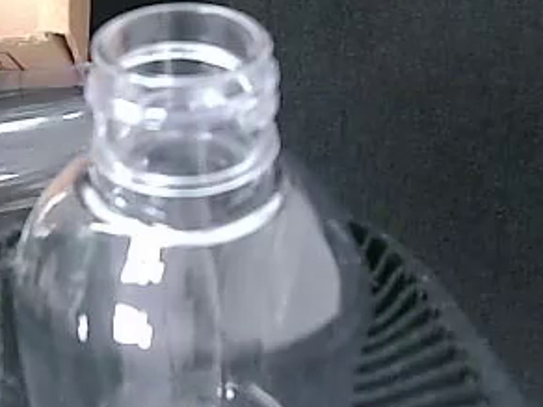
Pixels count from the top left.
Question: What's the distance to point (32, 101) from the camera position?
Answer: roughly 24.1 centimeters

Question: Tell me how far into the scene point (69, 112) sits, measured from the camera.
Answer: roughly 23.9 centimeters

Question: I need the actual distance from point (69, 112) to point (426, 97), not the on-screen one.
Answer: roughly 10.6 centimeters

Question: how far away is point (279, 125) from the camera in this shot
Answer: roughly 25.2 centimeters

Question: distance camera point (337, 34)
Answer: roughly 25.6 centimeters

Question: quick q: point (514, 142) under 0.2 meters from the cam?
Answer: no

